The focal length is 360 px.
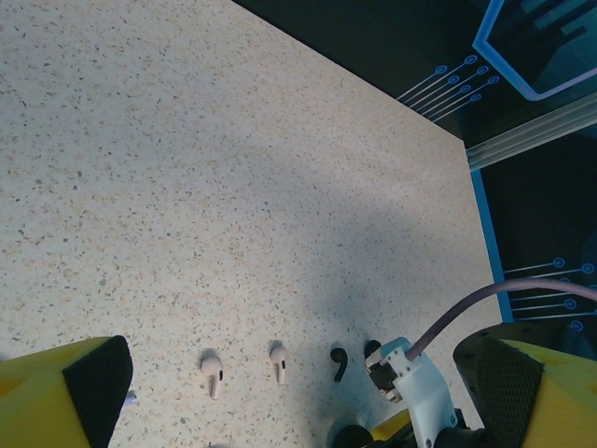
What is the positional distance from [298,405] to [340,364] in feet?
0.214

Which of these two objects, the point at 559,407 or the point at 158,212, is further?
the point at 158,212

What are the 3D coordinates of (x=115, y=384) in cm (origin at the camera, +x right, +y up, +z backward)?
(-4.6, -4.0, -9.0)

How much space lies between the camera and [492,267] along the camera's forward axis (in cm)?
70.2

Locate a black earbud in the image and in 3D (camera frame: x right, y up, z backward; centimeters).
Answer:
(338,363), at (4.1, -14.6, -37.7)

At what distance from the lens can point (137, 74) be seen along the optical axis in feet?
1.074

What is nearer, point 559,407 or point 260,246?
point 559,407

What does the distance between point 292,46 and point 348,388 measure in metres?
0.428

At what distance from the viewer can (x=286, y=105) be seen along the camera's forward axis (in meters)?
0.443

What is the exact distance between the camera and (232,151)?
1.217 ft

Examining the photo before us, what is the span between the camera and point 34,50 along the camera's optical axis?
278 millimetres

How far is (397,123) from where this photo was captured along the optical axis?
23.76 inches

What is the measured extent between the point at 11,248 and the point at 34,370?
8.35 inches

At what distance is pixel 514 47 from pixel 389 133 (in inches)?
8.37

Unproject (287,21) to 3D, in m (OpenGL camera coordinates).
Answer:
(-0.014, 0.263, -0.472)

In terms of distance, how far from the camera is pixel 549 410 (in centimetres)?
6.8

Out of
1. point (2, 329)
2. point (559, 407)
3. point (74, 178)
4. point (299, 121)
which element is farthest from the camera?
point (299, 121)

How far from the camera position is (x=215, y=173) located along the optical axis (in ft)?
1.147
